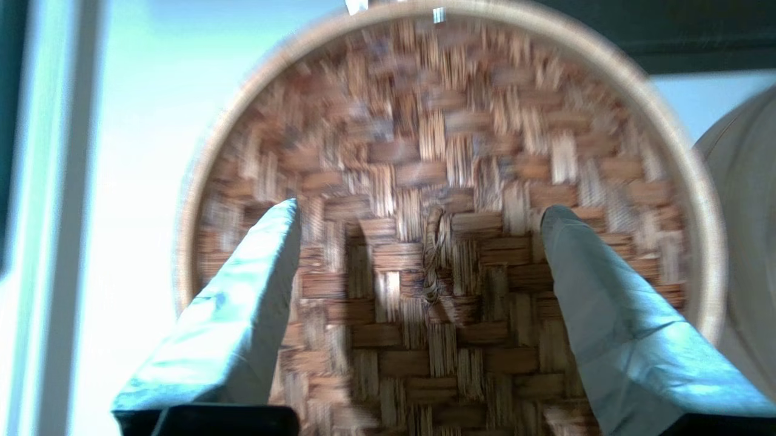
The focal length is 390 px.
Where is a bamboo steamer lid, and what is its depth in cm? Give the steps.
Position in the image: (432, 128)
Edges: (180, 217), (719, 217)
Span in pixels = 719 - 180 = 539 px
Actual span ≈ 28.3 cm
Distance from the camera = focal length · actual span / span in pixels = 390 · 28.3 / 539 = 20.5 cm
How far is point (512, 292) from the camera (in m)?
0.20
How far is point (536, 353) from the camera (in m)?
0.20
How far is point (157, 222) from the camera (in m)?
0.31
